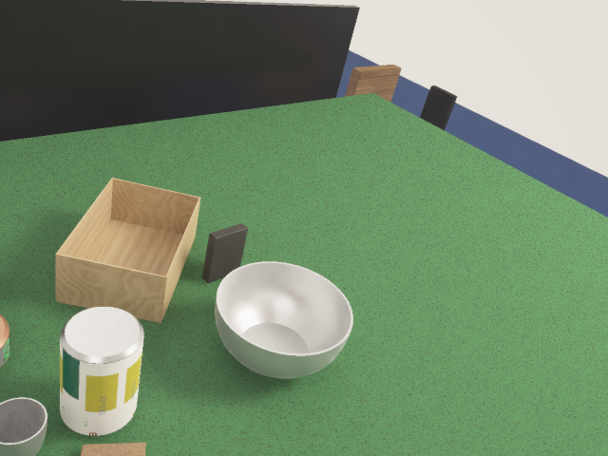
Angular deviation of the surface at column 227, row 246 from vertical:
0°
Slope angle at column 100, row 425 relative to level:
90°
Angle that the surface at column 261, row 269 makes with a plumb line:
2°
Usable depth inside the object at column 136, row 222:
7.1 cm
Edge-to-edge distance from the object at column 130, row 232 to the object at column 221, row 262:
3.0 cm
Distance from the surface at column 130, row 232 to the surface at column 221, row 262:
16.1 cm
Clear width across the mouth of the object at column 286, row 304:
15.9 cm
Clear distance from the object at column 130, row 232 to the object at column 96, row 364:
10.3 cm
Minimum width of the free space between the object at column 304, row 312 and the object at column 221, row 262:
6.2 cm
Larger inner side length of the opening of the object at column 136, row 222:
19.2 cm
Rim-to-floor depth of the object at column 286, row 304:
7.1 cm
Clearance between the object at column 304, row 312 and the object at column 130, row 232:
6.2 cm
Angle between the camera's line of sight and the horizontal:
32°
